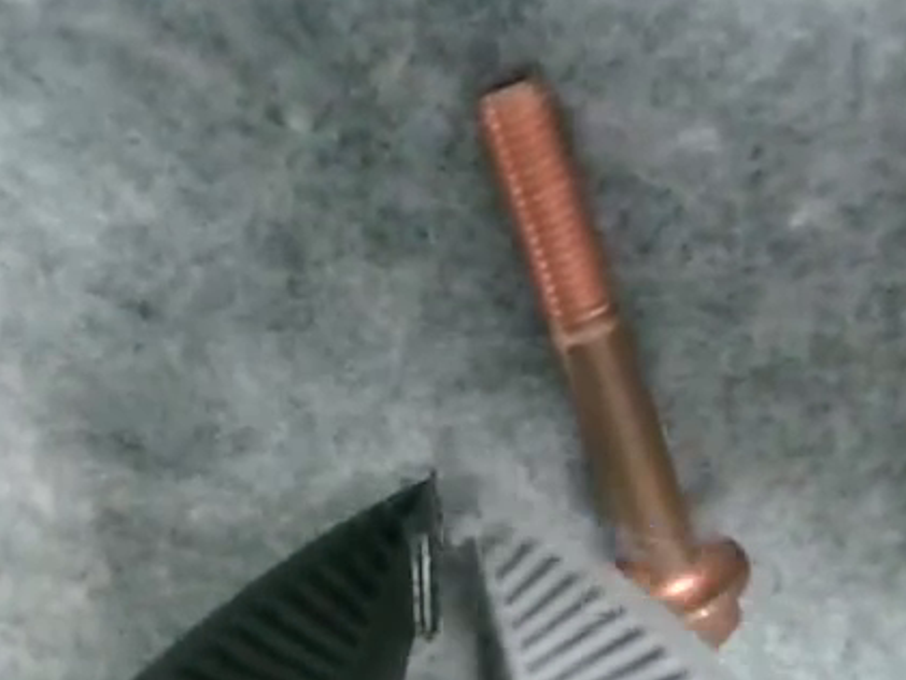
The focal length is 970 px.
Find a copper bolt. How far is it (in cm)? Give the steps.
Position in the image: (597, 358)
Edges: (486, 93), (716, 641)
Size in the image = √((716 − 486)² + (641 − 93)²) = 594 px
Physical size ≈ 8.5 cm
Distance from the camera = focal length × physical size / size in the image = 970 × 8.5 / 594 = 13.9 cm
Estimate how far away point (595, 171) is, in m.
0.127
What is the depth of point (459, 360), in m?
0.140
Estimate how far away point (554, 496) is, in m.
0.148
